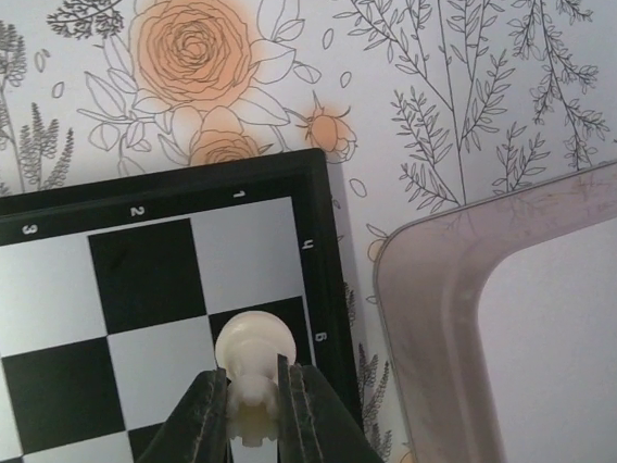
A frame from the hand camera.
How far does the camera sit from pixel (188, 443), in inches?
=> about 2.5 in
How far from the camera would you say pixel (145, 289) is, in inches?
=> about 5.5 in
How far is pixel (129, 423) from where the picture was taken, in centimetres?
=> about 14.2 cm
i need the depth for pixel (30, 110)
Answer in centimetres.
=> about 13.9 cm
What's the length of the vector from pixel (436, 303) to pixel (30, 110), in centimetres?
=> about 13.9 cm
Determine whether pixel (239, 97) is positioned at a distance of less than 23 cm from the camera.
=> yes
